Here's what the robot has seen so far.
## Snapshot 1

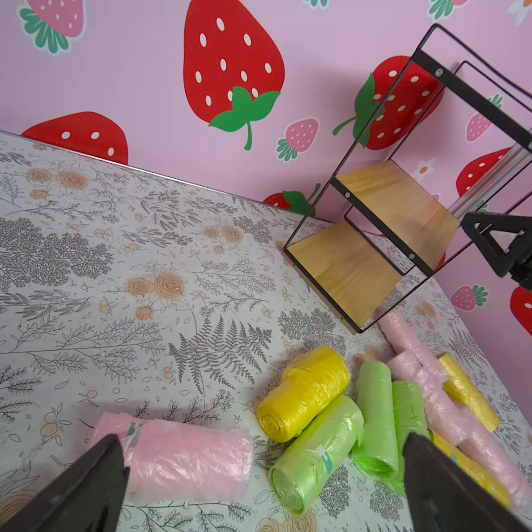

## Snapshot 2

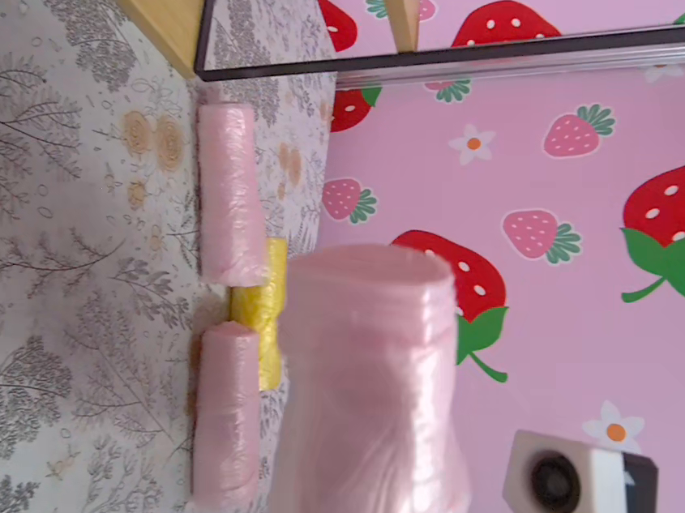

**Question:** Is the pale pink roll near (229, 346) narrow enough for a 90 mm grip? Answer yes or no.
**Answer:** Yes.

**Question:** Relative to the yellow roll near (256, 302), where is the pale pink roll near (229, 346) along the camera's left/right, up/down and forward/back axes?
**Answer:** Left: 21 mm, down: 29 mm and back: 45 mm.

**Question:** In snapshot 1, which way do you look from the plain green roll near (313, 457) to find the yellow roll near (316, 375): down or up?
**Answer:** Up.

